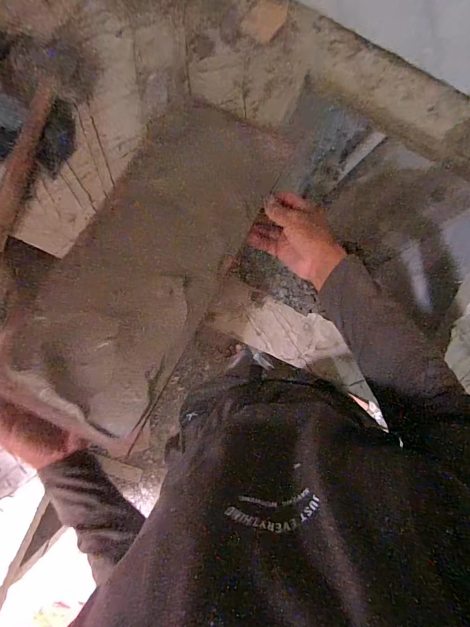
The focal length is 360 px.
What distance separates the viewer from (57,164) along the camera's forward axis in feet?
1.965

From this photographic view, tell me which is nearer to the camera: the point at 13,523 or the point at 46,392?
the point at 46,392

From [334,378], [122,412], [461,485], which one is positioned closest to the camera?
[461,485]

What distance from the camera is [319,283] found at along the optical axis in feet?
1.576

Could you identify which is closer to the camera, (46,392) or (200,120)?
(46,392)

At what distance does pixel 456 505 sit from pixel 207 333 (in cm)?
38.7

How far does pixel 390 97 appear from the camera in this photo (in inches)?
24.24

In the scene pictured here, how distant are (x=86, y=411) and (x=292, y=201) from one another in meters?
0.389

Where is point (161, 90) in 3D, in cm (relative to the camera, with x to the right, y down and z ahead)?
(-10.7, -32.7, 60.9)

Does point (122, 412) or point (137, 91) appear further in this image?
point (137, 91)

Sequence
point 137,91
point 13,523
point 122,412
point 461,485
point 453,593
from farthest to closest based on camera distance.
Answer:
point 13,523, point 137,91, point 122,412, point 461,485, point 453,593

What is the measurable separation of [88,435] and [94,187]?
1.264ft

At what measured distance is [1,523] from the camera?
75.9 cm

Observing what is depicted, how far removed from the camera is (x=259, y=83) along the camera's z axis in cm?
60.5

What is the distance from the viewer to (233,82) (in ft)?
1.990

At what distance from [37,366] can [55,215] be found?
0.267 meters

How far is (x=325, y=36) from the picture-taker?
0.601m

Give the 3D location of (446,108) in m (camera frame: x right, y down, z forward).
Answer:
(0.339, -0.316, 0.597)

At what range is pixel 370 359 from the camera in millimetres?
429

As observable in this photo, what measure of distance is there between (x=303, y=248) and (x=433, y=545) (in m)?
0.370

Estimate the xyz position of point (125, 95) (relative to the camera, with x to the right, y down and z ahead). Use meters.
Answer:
(-0.162, -0.319, 0.611)

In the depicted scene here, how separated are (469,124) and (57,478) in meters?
0.796

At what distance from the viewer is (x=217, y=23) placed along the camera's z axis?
2.001 feet
